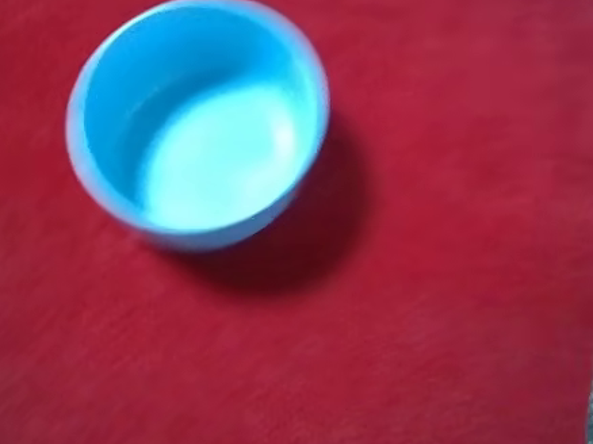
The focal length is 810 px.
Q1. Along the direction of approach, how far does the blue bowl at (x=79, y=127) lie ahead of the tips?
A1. 25.4 centimetres

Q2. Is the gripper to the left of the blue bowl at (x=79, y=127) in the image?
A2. no

